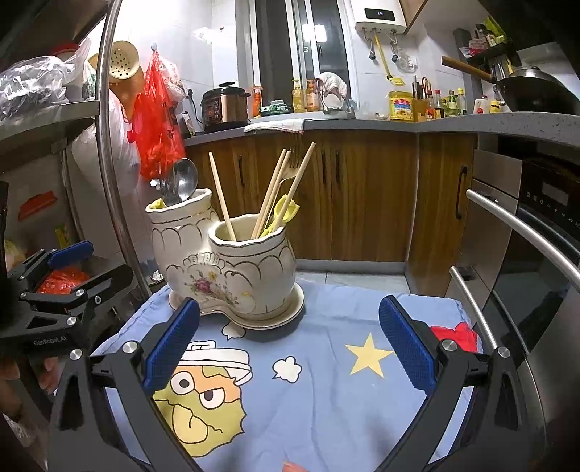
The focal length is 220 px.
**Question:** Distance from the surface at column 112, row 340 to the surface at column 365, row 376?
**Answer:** The straight-line distance between the surface at column 365, row 376 and the surface at column 112, row 340 is 0.313 meters.

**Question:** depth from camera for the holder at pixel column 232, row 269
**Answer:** The holder at pixel column 232, row 269 lies at roughly 0.202 meters from the camera.

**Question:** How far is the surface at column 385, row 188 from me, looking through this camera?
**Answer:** The depth of the surface at column 385, row 188 is 0.931 meters.

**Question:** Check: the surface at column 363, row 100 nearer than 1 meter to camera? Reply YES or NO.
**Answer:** NO

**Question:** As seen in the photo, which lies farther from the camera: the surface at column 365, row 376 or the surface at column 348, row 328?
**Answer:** Of the pair the surface at column 365, row 376 and the surface at column 348, row 328, the one farther out is the surface at column 348, row 328.

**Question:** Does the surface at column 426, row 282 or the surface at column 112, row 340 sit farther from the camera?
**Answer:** Comparing how far the surface at column 426, row 282 and the surface at column 112, row 340 are from the camera, the farther is the surface at column 426, row 282.

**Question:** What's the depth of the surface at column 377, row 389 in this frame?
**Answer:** The surface at column 377, row 389 has a depth from the camera of 0.158 meters.

